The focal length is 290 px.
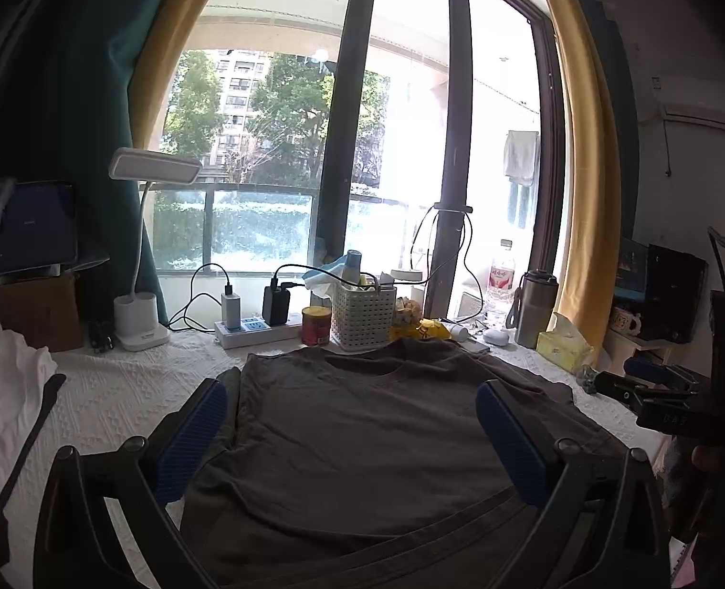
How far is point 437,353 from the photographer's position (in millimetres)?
501

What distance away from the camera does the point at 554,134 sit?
0.87 meters

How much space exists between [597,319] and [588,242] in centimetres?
23.2

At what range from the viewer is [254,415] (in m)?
0.30

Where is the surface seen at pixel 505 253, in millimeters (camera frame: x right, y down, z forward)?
(354, -101, 663)

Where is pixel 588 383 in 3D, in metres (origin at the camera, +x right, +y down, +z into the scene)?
(0.408, 0.158, 0.395)

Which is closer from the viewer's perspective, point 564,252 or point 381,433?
point 381,433

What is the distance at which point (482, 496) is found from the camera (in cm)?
21.7

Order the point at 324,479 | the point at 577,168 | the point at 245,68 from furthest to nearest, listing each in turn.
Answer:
the point at 577,168 > the point at 245,68 > the point at 324,479

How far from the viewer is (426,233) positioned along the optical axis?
2.409 ft

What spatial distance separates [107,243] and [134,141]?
187mm

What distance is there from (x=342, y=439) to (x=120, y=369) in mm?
336

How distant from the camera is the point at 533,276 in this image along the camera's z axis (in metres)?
0.57

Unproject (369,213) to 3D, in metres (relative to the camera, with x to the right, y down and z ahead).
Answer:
(0.018, -0.198, 0.699)

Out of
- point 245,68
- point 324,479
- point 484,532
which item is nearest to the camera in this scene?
point 484,532

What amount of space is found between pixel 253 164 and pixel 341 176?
0.678 ft

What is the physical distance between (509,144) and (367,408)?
2006 millimetres

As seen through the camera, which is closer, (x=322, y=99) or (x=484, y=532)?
(x=484, y=532)

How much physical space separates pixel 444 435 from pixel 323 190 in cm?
54.6

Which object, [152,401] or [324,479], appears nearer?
[324,479]

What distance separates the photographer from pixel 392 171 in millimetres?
689

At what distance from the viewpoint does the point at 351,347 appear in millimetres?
529

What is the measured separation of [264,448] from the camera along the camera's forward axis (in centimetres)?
26.0
